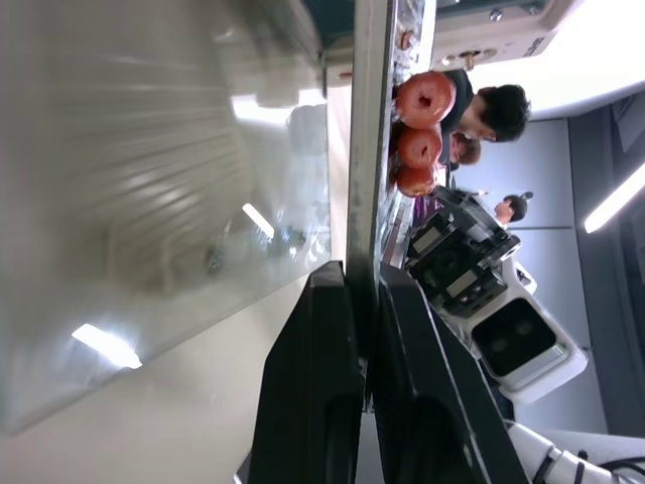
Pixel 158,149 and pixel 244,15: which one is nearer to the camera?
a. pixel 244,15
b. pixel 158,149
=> b
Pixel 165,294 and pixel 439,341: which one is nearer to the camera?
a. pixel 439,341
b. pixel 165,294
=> a
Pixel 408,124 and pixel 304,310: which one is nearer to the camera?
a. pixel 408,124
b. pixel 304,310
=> b
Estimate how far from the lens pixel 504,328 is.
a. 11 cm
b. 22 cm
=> b
